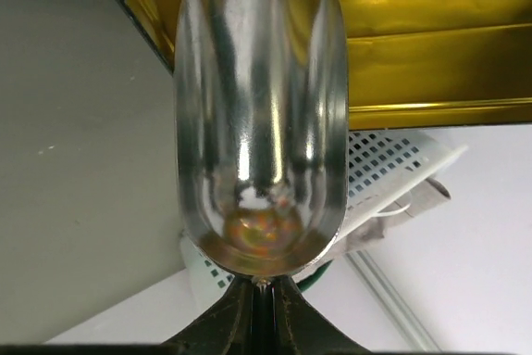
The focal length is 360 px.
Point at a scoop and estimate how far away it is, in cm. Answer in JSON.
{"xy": [261, 64], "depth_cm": 10.2}
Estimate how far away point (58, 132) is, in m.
0.17
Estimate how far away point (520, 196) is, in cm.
45.9
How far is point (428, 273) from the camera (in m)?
0.62
